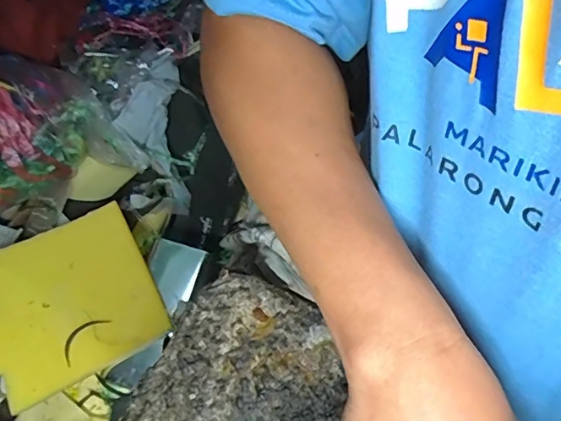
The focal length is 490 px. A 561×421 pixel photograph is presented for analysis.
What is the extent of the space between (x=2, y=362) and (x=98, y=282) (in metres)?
0.16

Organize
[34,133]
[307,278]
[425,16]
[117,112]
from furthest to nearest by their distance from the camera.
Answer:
[117,112]
[34,133]
[307,278]
[425,16]

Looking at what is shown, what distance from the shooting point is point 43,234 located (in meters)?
0.75

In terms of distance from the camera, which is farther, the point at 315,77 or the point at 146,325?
the point at 146,325

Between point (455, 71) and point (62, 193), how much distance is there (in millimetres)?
760

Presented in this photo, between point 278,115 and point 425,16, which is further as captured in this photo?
point 278,115

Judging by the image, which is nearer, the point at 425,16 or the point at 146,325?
the point at 425,16

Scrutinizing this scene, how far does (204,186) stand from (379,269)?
669 millimetres

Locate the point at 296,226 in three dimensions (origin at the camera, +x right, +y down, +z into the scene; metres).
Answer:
(0.008, 0.008, 0.254)

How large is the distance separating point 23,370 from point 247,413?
1.513 ft

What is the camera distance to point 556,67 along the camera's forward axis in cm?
17.1

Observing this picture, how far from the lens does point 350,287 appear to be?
237 mm

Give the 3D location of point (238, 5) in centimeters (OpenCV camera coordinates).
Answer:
(-2.4, -11.6, 26.9)

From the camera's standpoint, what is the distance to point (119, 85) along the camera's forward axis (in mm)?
812

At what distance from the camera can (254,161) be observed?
271 millimetres

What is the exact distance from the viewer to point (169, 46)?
86.8 cm

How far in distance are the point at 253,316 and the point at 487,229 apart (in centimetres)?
20.6

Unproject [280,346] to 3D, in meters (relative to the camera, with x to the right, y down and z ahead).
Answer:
(0.000, 0.102, 0.374)

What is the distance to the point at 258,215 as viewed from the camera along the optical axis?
0.46 m

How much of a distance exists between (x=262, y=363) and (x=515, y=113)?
26.0 centimetres

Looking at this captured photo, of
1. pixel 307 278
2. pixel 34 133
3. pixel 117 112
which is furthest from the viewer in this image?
pixel 117 112

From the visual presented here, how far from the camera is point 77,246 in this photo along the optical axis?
751 millimetres

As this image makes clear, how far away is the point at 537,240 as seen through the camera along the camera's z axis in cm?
21.0
